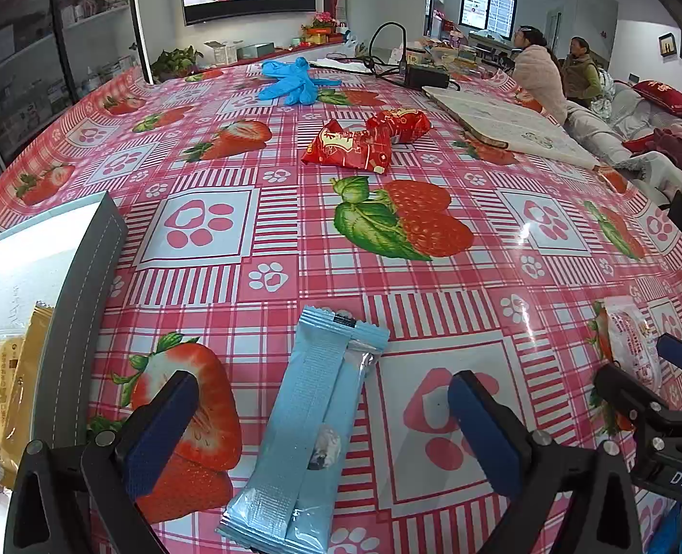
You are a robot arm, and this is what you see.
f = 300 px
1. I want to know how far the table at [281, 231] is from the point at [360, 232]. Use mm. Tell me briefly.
The distance of the table at [281, 231] from the point at [360, 232] is about 44 mm.
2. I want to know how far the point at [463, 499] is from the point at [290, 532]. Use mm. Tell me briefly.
The distance of the point at [463, 499] from the point at [290, 532] is about 64 mm.
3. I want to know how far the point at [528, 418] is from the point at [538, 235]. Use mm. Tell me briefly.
The distance of the point at [528, 418] from the point at [538, 235] is about 131 mm.
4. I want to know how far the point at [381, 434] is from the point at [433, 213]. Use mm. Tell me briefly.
The distance of the point at [381, 434] from the point at [433, 213] is about 134 mm.
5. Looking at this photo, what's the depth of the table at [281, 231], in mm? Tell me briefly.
The range from the camera to the table at [281, 231] is 160 mm.
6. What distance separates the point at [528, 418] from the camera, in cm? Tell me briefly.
The point at [528, 418] has a depth from the camera of 10 cm.
